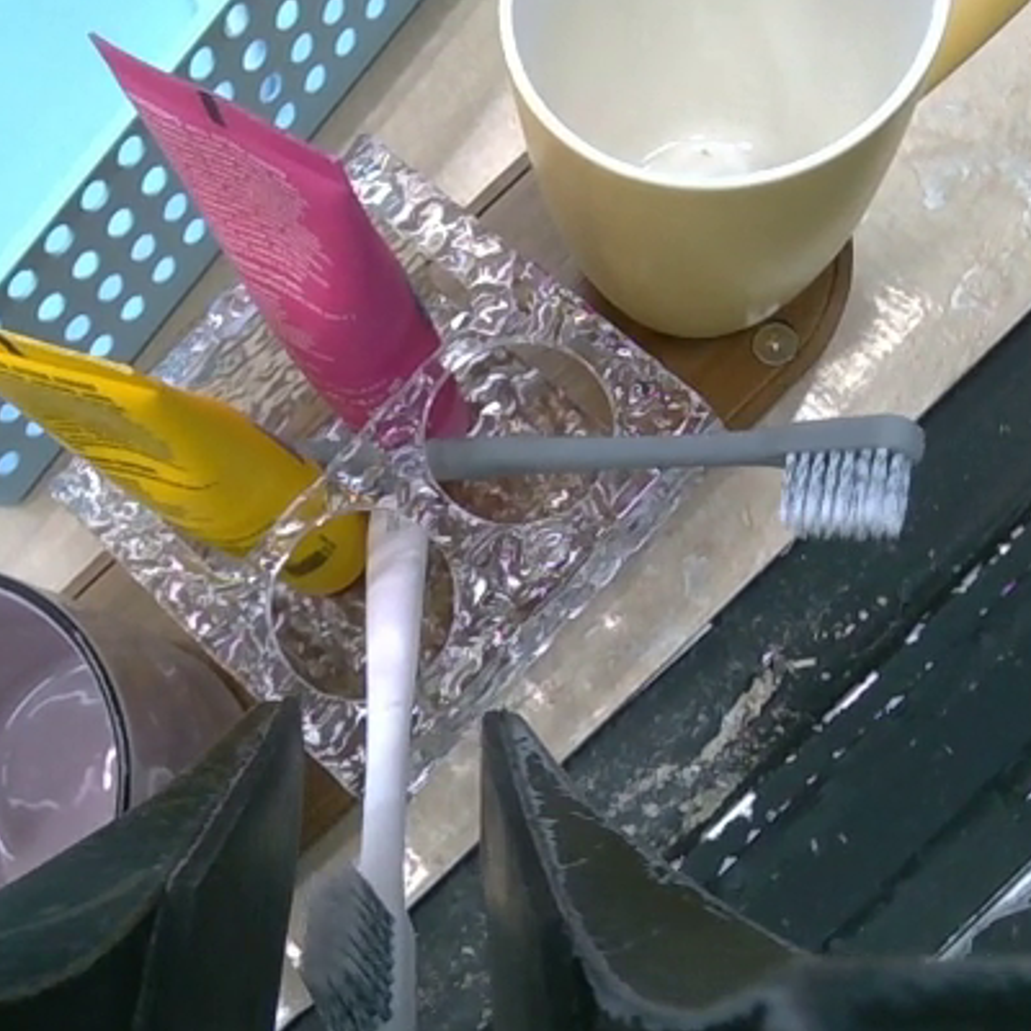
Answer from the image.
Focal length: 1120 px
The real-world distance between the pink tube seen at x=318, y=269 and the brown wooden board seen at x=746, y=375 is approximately 14.5cm.
